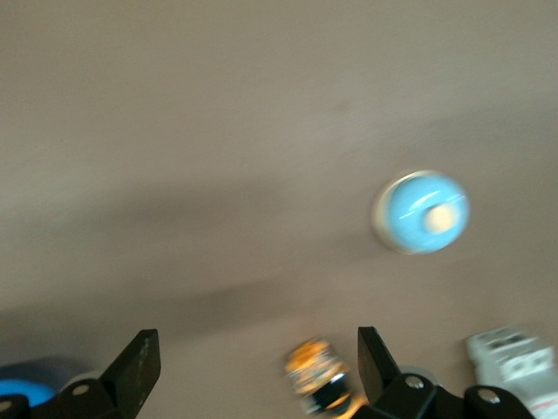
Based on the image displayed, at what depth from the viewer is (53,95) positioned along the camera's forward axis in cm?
24.3

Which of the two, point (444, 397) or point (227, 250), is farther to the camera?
point (227, 250)

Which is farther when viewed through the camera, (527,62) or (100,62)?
(527,62)

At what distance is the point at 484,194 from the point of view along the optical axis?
0.908ft

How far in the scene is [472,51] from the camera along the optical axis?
10.31 inches

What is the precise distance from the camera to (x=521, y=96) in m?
0.269

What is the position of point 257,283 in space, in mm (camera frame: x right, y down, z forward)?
(-19, 58, 271)

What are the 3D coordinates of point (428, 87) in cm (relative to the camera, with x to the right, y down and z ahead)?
(11.6, -9.7, 26.3)

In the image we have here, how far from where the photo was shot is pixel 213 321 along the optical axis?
272mm

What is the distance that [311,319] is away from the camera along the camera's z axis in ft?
0.912

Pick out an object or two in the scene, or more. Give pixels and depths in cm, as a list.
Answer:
- white breaker (514, 353): 25.6 cm

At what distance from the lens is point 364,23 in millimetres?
253

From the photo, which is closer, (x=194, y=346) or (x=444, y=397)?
(x=444, y=397)

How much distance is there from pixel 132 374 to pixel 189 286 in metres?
0.147

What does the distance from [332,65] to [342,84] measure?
0.015 metres

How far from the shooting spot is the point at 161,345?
0.272 metres

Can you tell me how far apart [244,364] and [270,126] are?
0.637 feet

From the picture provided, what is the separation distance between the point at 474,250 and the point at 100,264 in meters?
0.304
